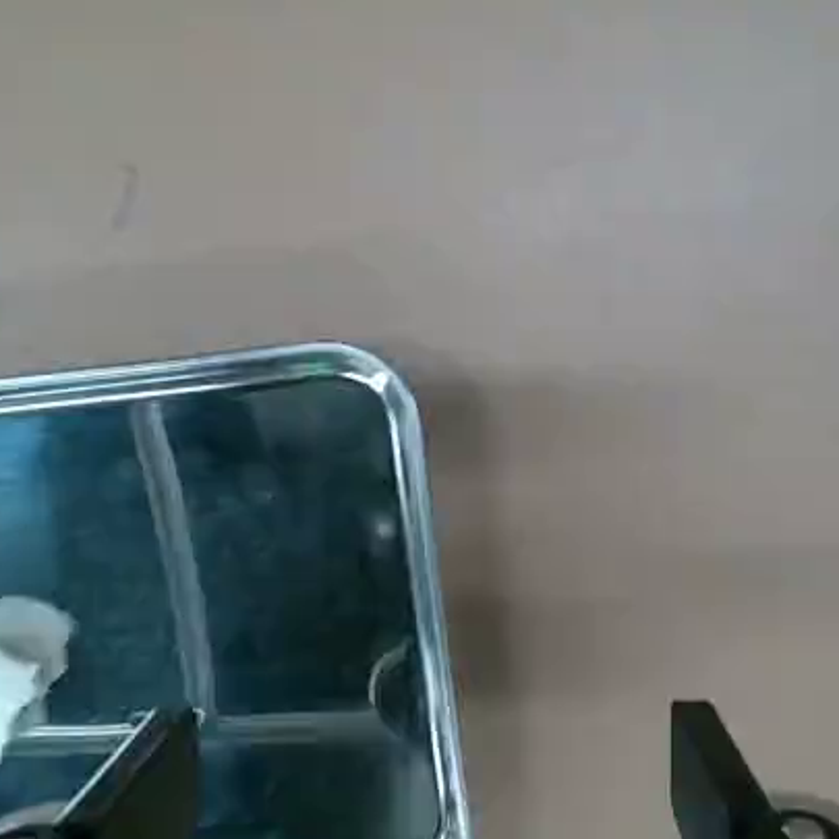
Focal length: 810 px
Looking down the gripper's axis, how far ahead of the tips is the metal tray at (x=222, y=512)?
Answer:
The axial distance from the jaws to the metal tray at (x=222, y=512) is 11.1 centimetres.
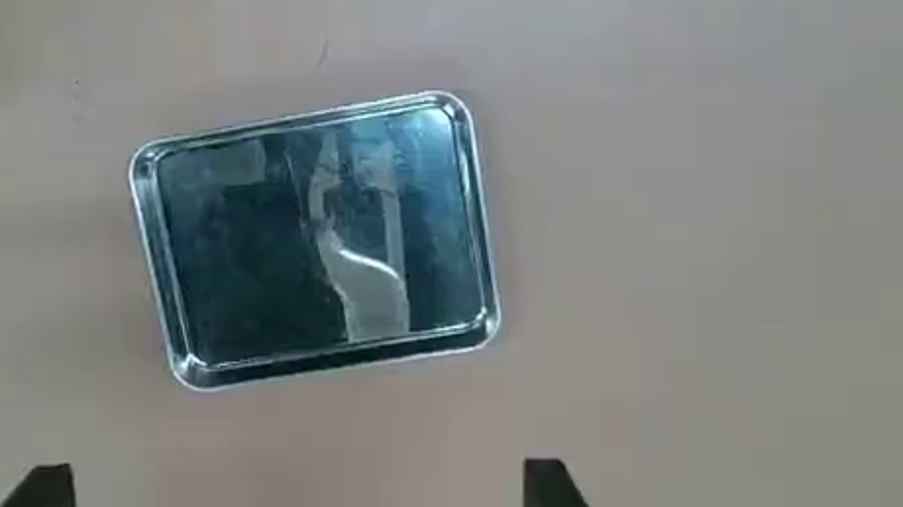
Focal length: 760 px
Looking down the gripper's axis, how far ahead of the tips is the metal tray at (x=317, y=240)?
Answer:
The axial distance from the jaws to the metal tray at (x=317, y=240) is 44.2 centimetres.
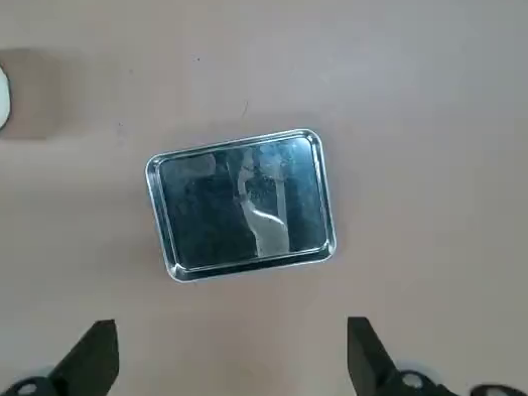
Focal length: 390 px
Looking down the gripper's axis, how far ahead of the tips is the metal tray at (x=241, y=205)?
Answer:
The axial distance from the jaws to the metal tray at (x=241, y=205) is 44.3 centimetres.
